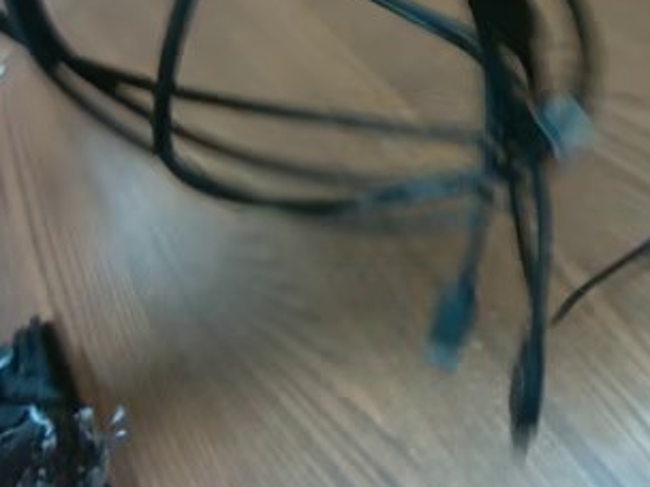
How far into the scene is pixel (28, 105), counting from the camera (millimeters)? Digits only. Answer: 868
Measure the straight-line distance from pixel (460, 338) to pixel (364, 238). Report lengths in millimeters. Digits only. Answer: 118
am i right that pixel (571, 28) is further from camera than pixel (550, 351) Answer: Yes
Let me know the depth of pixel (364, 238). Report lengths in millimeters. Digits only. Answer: 541
